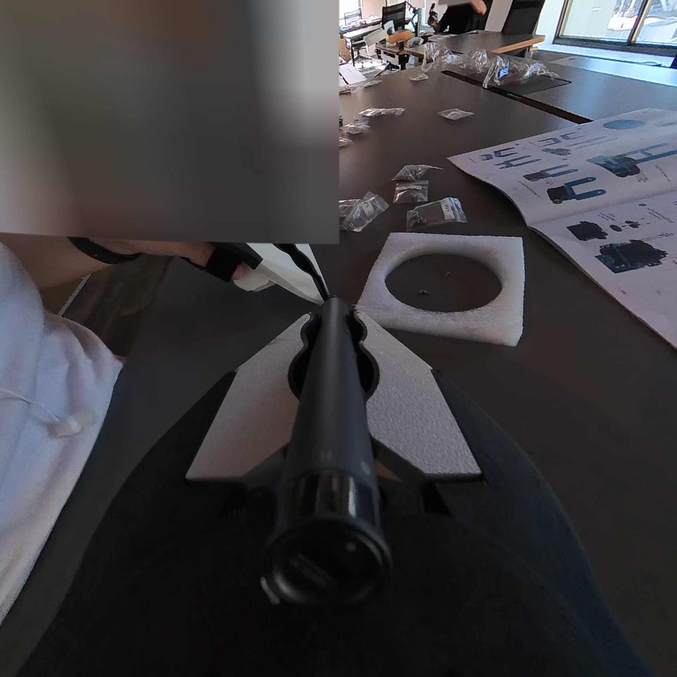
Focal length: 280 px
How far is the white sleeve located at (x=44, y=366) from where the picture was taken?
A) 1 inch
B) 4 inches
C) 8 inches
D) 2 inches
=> C
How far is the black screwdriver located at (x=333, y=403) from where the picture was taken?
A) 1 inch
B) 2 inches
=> B
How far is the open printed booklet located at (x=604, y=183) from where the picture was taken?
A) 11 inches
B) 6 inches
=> A
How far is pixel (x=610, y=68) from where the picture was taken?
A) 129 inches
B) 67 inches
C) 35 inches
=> B
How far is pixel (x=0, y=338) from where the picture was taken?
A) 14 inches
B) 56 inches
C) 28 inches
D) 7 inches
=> D
